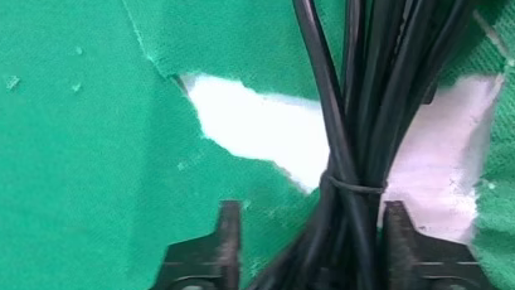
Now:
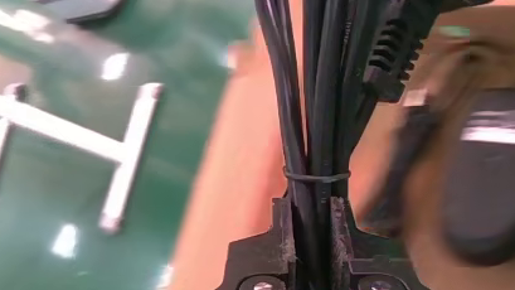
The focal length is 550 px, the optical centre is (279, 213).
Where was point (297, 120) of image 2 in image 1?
moved
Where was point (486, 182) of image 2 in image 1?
out of view
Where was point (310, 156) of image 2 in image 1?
moved
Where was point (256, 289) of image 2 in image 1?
on the gripper
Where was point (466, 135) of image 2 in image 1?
out of view
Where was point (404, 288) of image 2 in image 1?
on the gripper
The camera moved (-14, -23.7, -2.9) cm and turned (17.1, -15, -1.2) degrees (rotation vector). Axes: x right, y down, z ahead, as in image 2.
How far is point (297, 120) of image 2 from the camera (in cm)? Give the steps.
Match in image 1: it moved, so can't triangulate
Estimated depth ≈ 15.2 cm
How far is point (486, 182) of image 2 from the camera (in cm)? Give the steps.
Match in image 1: out of view, so can't triangulate
Estimated depth ≈ 31.4 cm
